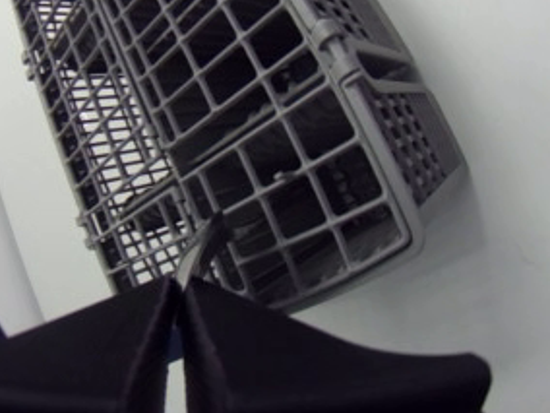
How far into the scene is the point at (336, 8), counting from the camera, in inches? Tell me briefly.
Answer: The point at (336, 8) is at a depth of 6.1 inches.
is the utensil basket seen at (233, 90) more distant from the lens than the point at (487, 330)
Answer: no
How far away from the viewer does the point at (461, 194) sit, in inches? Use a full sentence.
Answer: In this image, the depth of the point at (461, 194) is roughly 8.5 inches.
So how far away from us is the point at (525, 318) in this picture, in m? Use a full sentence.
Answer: The camera sees the point at (525, 318) at a depth of 0.206 metres.
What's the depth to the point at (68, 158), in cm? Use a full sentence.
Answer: The distance between the lens and the point at (68, 158) is 19.6 centimetres.
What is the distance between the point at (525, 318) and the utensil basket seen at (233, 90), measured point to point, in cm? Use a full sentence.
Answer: The 3D distance between the point at (525, 318) and the utensil basket seen at (233, 90) comes to 19.3 centimetres.
